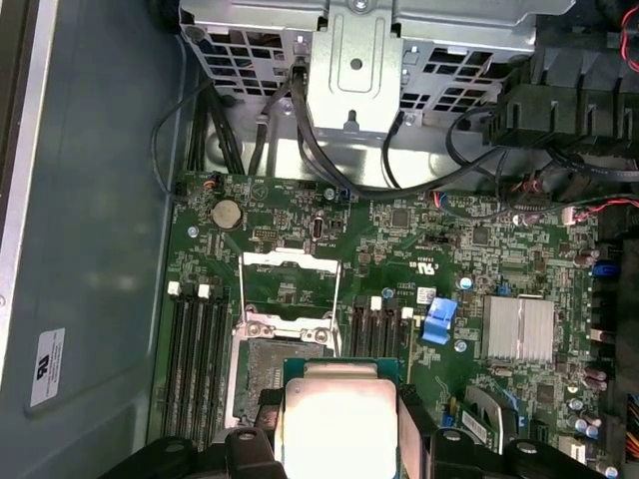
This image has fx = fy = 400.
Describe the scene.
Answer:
The view looks down into an open metal computer case with a green circuit board, black memory slots and dark cables. A black gripper at the bottom holds a shiny square chip near an open socket. A silver finned heat sink and a blue plastic piece sit to the right.
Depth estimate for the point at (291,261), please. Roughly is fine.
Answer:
About 257 millimetres
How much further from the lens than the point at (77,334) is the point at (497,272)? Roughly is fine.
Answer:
About 94 millimetres
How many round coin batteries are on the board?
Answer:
There is one round coin battery on the board.
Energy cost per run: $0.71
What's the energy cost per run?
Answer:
$0.71 per run
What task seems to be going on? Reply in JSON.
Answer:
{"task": "placing a processor into or removing it from a motherboard socket"}
